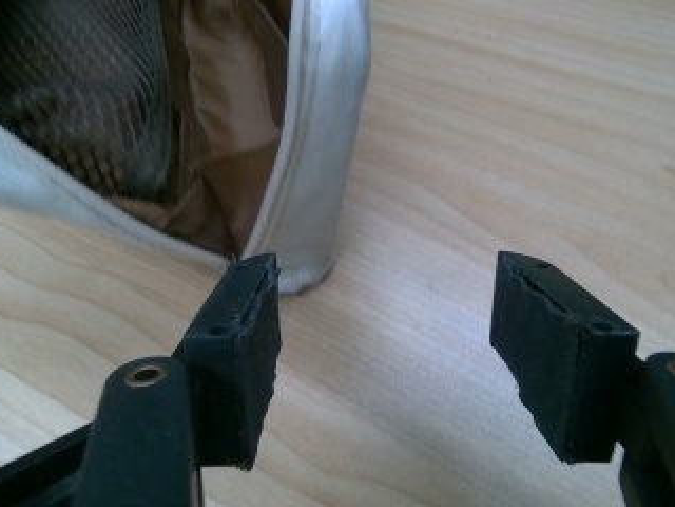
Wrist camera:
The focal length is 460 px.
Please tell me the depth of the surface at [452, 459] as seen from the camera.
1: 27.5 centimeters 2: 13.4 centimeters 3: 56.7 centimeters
2
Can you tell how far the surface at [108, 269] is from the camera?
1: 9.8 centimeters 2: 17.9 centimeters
2
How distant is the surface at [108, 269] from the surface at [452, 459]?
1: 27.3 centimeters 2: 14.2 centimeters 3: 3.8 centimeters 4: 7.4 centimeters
2
